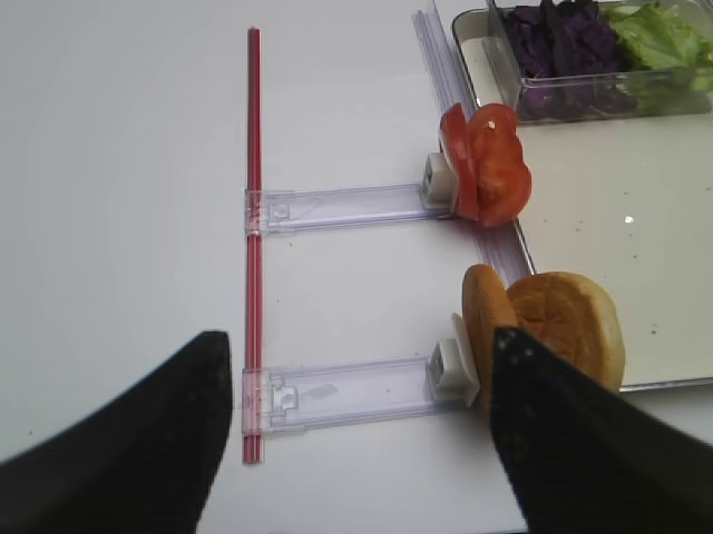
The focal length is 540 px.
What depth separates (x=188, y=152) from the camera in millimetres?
440

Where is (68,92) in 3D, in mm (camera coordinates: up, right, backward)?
(129, -252, -479)

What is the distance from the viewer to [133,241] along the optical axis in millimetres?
393

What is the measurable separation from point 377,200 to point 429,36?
0.205 m

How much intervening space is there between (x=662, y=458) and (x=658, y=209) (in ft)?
1.284

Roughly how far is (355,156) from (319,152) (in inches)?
1.18

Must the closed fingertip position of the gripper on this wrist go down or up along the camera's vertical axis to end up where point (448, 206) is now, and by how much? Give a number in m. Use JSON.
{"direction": "up", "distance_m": 0.054}

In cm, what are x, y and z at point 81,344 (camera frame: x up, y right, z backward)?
(-6.6, -17.6, -35.0)

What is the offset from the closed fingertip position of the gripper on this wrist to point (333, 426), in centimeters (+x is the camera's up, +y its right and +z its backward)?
(-8.1, -1.5, -20.1)

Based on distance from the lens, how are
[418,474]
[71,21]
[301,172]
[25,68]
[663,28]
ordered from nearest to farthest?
[418,474] < [301,172] < [663,28] < [25,68] < [71,21]

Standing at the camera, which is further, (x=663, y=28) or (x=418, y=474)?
(x=663, y=28)

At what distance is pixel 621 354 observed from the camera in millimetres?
265

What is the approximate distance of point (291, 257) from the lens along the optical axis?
0.387 m

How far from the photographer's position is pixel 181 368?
97 millimetres

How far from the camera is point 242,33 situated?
1.726 ft

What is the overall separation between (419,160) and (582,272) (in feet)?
0.486

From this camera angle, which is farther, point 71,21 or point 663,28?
point 71,21

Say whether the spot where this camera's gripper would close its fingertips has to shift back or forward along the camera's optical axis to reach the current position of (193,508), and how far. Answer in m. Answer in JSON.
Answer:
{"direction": "back", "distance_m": 0.024}

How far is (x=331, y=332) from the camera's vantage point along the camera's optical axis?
355 mm

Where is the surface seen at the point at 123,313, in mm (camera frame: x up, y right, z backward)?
(-47, -155, -362)

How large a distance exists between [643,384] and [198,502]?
0.308 meters

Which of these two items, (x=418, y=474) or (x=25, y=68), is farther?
(x=25, y=68)

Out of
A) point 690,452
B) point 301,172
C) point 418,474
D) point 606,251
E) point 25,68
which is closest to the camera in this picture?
point 690,452

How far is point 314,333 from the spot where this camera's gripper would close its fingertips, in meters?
0.238

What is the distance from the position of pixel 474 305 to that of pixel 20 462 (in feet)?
0.791

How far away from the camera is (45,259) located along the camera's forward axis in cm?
38.4

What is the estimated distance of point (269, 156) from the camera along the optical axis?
0.439 metres
